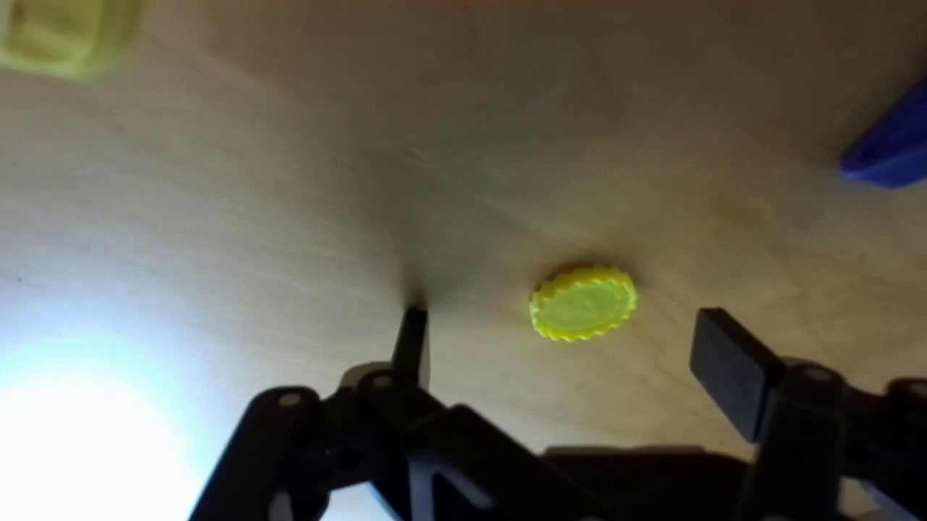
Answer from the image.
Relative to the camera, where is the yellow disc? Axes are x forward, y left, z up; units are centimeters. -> (15.0, -3.3, -1.1)
